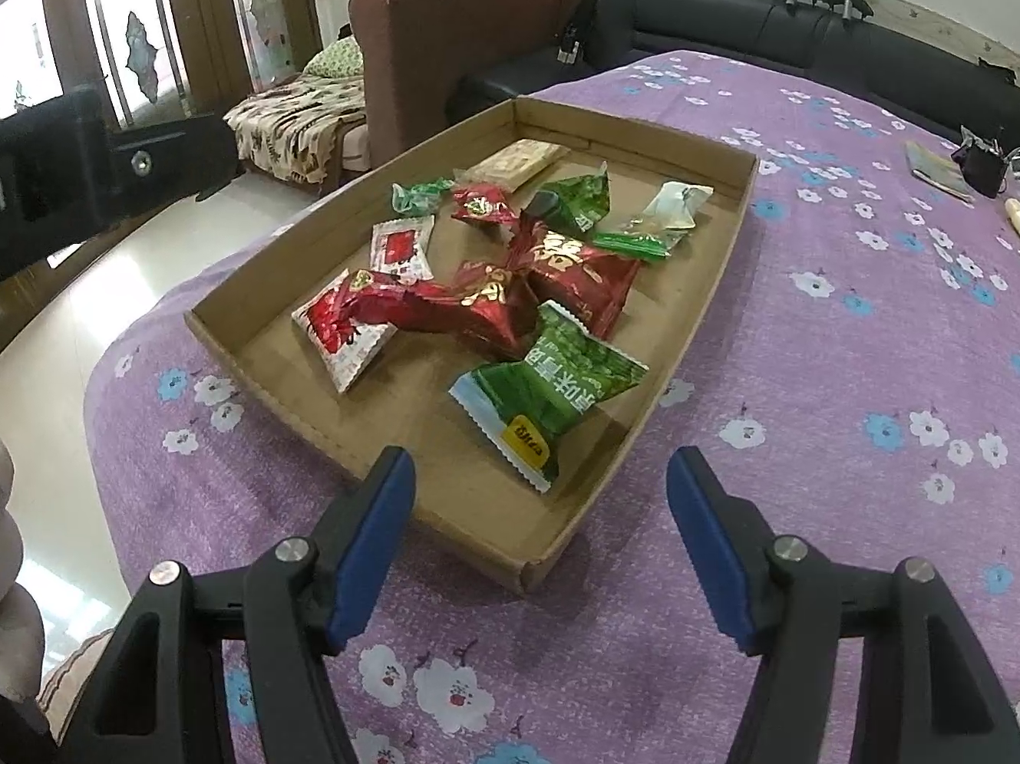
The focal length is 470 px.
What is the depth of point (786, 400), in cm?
19.0
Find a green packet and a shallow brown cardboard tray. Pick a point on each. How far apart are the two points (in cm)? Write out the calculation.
Green packet: pixel (522, 405), depth ≈ 16.5 cm
Shallow brown cardboard tray: pixel (475, 502), depth ≈ 16.1 cm
Gap across the image ≈ 3.9 cm
Depth gap = 16.5 - 16.1 = 0.4 cm
Total distance = √(gap across the image² + depth gap²) = √(3.9² + 0.4²) = 3.9 cm
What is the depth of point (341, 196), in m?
0.252
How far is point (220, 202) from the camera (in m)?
2.037
